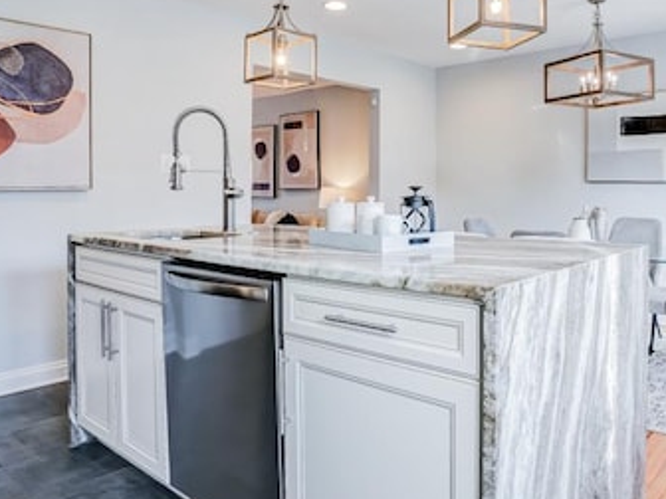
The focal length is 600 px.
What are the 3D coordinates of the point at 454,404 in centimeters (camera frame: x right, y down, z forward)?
(26, 33, 130)

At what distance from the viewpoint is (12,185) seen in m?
3.45

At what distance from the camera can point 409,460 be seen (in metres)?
1.42

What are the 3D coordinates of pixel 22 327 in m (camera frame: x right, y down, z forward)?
(-1.73, 0.42, 3.64)

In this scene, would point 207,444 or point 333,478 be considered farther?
point 207,444

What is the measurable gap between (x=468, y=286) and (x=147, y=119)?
3.24 m

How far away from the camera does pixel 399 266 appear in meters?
1.56

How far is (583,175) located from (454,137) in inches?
58.3

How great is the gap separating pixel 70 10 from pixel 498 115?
153 inches

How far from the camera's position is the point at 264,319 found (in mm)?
1759

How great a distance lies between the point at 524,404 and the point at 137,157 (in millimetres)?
3268

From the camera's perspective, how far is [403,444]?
143 cm

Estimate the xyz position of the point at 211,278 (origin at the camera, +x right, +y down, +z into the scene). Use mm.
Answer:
(-370, 82, 1933)

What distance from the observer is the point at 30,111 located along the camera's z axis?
3462 mm

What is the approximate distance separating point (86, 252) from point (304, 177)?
16.1ft

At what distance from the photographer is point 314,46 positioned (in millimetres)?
2958

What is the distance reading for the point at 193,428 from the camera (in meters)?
2.08

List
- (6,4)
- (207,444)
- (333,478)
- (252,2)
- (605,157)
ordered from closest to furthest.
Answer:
(333,478) → (207,444) → (6,4) → (252,2) → (605,157)

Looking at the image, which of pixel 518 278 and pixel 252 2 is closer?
pixel 518 278

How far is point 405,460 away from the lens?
1.43 m

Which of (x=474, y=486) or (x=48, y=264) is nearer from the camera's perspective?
(x=474, y=486)

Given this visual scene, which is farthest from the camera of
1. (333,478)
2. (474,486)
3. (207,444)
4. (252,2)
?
(252,2)

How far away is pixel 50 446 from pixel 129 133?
191cm
